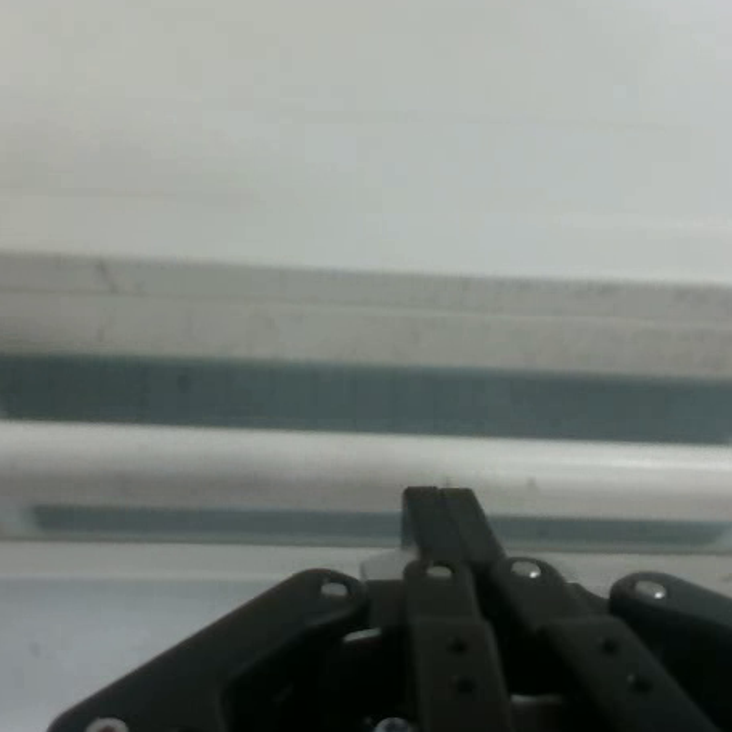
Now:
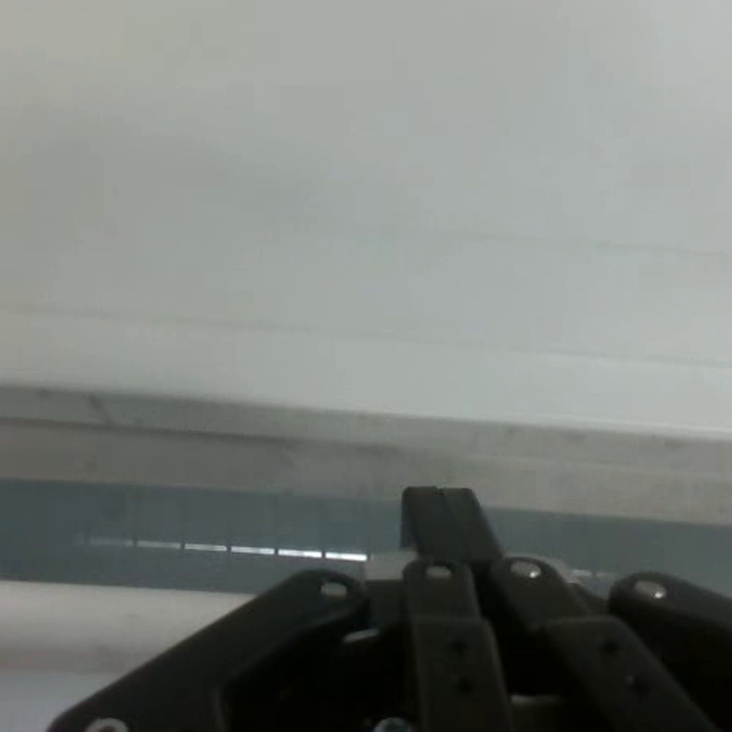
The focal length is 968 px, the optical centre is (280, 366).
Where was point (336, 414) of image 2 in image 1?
[318, 272]
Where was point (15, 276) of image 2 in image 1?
[27, 162]
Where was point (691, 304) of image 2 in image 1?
[634, 169]
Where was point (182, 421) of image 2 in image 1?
[181, 285]
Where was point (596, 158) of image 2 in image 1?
[548, 45]
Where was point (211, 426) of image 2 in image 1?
[207, 289]
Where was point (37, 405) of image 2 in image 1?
[53, 273]
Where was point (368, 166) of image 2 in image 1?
[341, 58]
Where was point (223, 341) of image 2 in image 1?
[215, 212]
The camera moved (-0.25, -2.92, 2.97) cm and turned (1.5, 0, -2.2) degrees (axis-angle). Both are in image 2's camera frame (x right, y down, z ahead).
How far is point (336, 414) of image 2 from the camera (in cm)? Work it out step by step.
In image 1: (318, 272)
Lens distortion: small
Without the rotation = (318, 272) rotated by (-1.5, 0, 2.2) degrees = (321, 299)
Disparity in y = 299 - 414 = -115 px
Pixels from centre = 299 - 366 = -67 px
Depth = (focal length * move down - pixels from centre * move ahead) / disparity = (968 * (-2.92) - (-67) * 2.97) / (-115) = (-2826.56 - (-198.99)) / (-115) = -2627.57 / (-115) = 22.8 cm
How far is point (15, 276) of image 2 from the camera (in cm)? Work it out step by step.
In image 1: (27, 162)
Lens distortion: small
Without the rotation = (27, 162) rotated by (-1.5, 0, 2.2) degrees = (36, 179)
Disparity in y = 179 - 276 = -97 px
Pixels from centre = 179 - 366 = -187 px
Depth = (focal length * move down - pixels from centre * move ahead) / disparity = (968 * (-2.92) - (-187) * 2.97) / (-97) = (-2826.56 - (-555.39)) / (-97) = -2271.17 / (-97) = 23.4 cm
